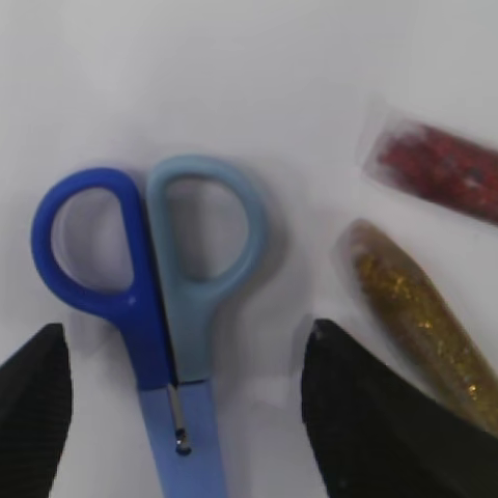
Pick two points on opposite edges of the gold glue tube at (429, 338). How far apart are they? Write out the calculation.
True size ~ 1.4 cm
Endpoints: (405, 356), (457, 319)
Size in pixels = sqrt((457 - 405)**2 + (356 - 319)**2) = 64 px
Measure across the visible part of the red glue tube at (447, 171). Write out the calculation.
True size ~ 1.4 cm
Endpoints: (436, 203), (461, 137)
Size in pixels = sqrt((461 - 436)**2 + (203 - 137)**2) = 71 px
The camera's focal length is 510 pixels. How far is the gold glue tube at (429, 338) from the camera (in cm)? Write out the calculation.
Depth = focal length * true size / size in pixels = 510 * 1.4 / 64 = 11.2 cm
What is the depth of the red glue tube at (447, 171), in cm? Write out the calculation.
Depth = focal length * true size / size in pixels = 510 * 1.4 / 71 = 10.1 cm
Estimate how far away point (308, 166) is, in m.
0.12
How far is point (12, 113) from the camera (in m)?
0.12
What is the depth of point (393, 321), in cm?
11.3
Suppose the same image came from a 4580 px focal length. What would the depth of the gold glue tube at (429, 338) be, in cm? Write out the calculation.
Depth = focal length * true size / size in pixels = 4580 * 1.4 / 64 = 100.2 cm
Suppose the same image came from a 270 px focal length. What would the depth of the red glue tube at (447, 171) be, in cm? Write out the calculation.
Depth = focal length * true size / size in pixels = 270 * 1.4 / 71 = 5.3 cm
